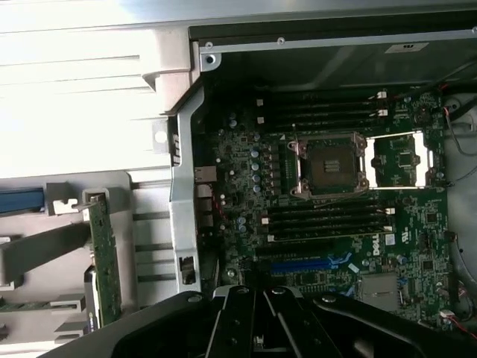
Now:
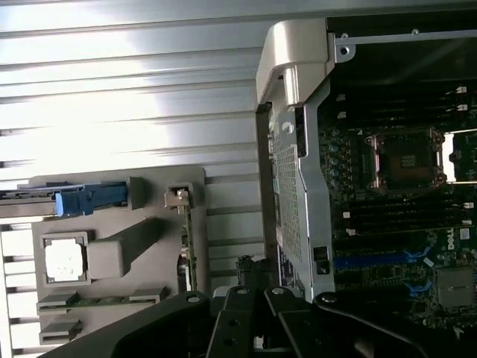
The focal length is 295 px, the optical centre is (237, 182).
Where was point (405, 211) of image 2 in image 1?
[329, 217]
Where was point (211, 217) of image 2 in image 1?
[137, 222]
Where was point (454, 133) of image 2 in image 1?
[375, 138]
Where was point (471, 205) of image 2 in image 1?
[392, 211]
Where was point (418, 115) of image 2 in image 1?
[341, 120]
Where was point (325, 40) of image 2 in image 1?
[188, 49]
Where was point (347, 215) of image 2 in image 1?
[266, 221]
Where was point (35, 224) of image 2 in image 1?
out of view
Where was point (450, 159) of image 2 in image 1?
[372, 165]
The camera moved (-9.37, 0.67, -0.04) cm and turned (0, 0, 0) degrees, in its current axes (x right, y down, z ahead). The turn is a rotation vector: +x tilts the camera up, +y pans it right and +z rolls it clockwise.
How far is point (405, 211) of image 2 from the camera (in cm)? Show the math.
Match in image 1: (329, 217)
Lens distortion: small
Corrected for the turn = (329, 217) rotated by (0, 0, 0) degrees = (329, 217)
Disparity in x = 329 - 405 = -76 px
Pixels from centre = 329 - 237 = 92 px
Depth = (focal length × move right - pixels from centre × move ahead) / disparity = (295 × (-9.37) - 92 × (-0.04)) / (-76) = (-2764.15 - (-3.68)) / (-76) = -2760.47 / (-76) = 36.3 cm
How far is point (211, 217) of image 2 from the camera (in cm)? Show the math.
Match in image 1: (137, 222)
Lens distortion: small
Corrected for the turn = (137, 222) rotated by (0, 0, 0) degrees = (137, 222)
Disparity in x = 137 - 211 = -74 px
Pixels from centre = 137 - 237 = -100 px
Depth = (focal length × move right - pixels from centre × move ahead) / disparity = (295 × (-9.37) - (-100) × (-0.04)) / (-74) = (-2764.15 - 4) / (-74) = -2768.15 / (-74) = 37.4 cm
